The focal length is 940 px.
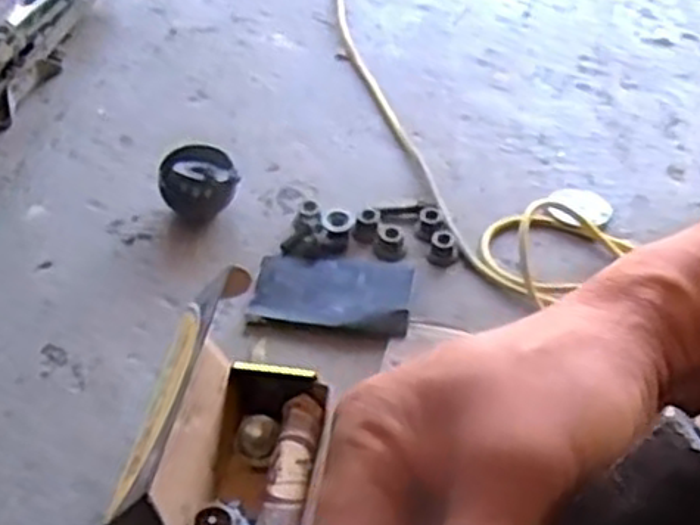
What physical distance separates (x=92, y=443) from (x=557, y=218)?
458 millimetres

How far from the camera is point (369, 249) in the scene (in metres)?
0.854

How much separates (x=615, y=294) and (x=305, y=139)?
715 mm

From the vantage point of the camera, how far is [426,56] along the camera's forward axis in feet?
3.492

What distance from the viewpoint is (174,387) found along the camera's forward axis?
0.573m

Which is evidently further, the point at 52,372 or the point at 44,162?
the point at 44,162

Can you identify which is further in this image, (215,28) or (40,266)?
(215,28)

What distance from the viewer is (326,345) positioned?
782 mm

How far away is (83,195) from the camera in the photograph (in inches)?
35.72

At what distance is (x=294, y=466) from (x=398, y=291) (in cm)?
20.7

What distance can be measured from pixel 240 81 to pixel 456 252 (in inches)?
13.32

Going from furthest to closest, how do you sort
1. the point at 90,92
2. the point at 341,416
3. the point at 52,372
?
the point at 90,92 > the point at 52,372 > the point at 341,416

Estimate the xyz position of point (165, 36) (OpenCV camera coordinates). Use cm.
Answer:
(-21.1, -25.9, 108.5)

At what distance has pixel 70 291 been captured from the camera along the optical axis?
0.828 meters

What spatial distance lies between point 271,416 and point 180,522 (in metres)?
0.124

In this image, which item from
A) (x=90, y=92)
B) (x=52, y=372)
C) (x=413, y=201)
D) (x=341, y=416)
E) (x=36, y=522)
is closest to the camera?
(x=341, y=416)

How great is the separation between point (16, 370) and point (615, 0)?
82.5 cm

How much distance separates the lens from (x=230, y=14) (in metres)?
1.113

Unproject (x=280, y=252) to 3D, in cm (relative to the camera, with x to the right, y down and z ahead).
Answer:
(-6.3, -0.9, 85.3)

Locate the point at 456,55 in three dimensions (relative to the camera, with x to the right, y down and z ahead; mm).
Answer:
(122, -238, 1070)

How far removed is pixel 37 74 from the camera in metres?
1.001

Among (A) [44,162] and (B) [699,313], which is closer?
(B) [699,313]

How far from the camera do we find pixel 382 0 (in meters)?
1.140
